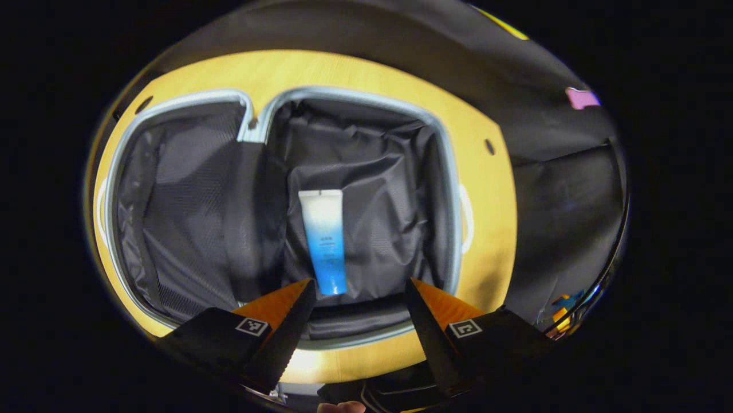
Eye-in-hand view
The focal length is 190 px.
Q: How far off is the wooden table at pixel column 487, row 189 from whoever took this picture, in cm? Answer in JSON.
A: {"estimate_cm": 36.2}
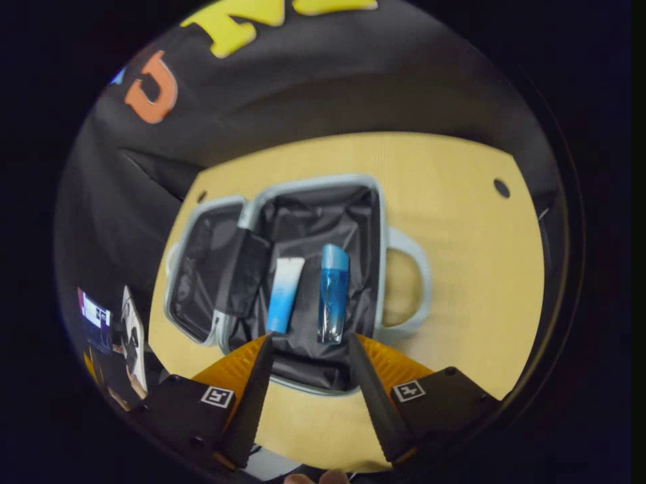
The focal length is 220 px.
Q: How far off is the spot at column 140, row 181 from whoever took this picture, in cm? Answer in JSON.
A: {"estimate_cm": 53.1}
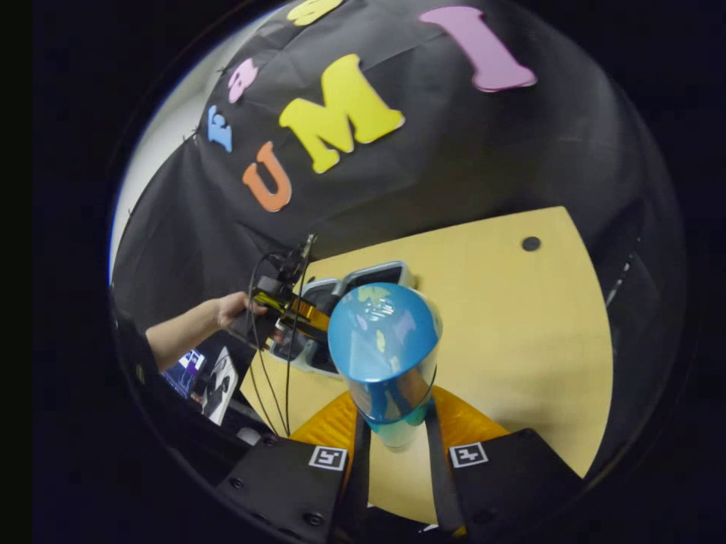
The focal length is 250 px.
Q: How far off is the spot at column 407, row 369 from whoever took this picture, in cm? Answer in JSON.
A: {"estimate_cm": 5.8}
